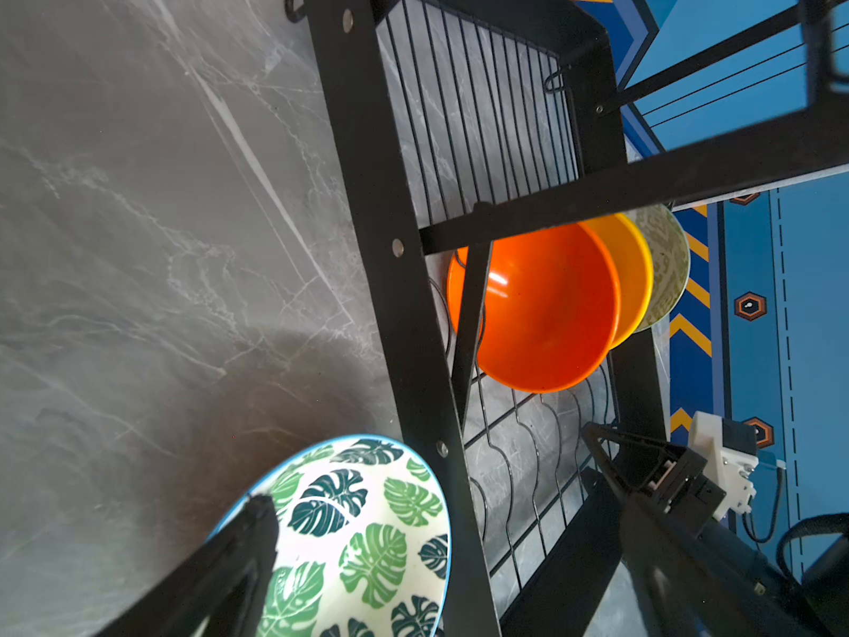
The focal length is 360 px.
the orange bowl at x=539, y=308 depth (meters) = 0.249
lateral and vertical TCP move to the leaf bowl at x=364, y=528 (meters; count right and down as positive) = (-0.049, 0.100)
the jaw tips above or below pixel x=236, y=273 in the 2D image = below
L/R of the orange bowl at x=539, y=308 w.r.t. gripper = right
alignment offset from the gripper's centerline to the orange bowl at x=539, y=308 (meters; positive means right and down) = (0.059, 0.022)
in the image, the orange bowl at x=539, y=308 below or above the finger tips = above
